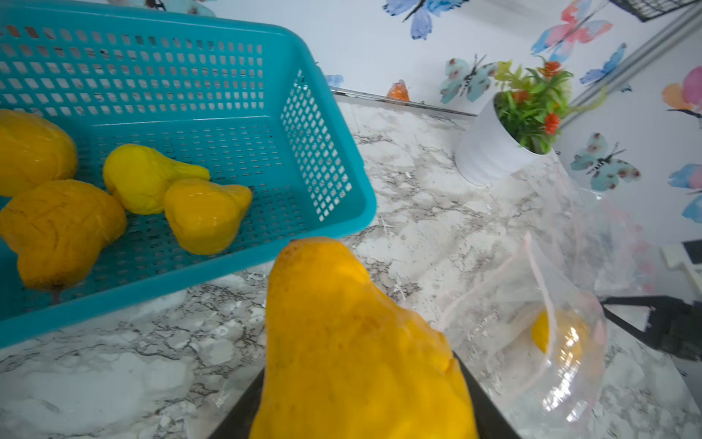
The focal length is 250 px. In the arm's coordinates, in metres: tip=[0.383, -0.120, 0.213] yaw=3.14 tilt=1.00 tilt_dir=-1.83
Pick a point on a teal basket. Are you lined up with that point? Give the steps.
Teal basket: pixel (335, 125)
Where the gripper would land if lowered straight down: (285, 363)
Error right in the picture ~ 0.013 m
Error up in the picture ~ 0.217 m
Picture right, in the arm's axes = (cos(yaw), sin(yaw)) = (cos(3.14), sin(3.14)) = (-1.000, 0.002)
Picture up, in the arm's axes = (-sin(yaw), cos(yaw)) = (-0.002, -1.000)
Move = error right * picture right + error up * picture up = 0.013 * (-1.000, 0.002) + 0.217 * (-0.002, -1.000) = (-0.013, -0.217) m
Target = tip + move = (0.383, -0.120) + (-0.013, -0.217) = (0.370, -0.337) m
Length of the move = sqrt((-0.013)**2 + (-0.217)**2) = 0.217 m
Lined up (within 0.02 m)? 0.217 >= 0.02, so no
